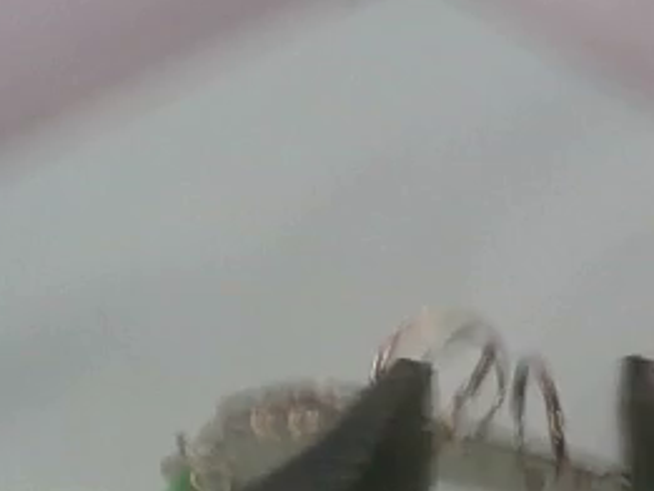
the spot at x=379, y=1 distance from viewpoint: 29in
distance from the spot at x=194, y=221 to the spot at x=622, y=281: 9in
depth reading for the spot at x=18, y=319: 23in
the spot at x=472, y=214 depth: 24in
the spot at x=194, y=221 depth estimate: 24in
